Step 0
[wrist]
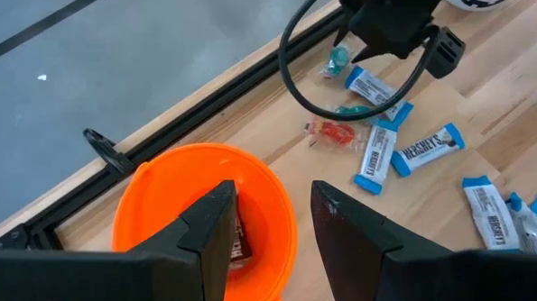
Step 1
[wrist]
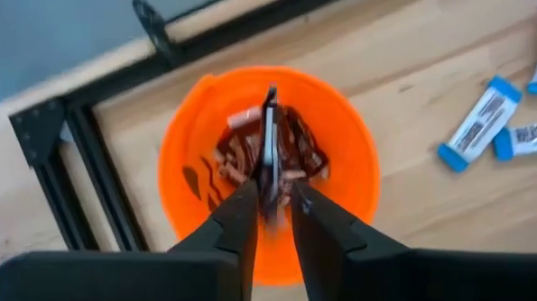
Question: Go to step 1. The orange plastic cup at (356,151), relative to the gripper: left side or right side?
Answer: right

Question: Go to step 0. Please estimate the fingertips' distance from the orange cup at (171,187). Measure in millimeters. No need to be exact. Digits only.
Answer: 184

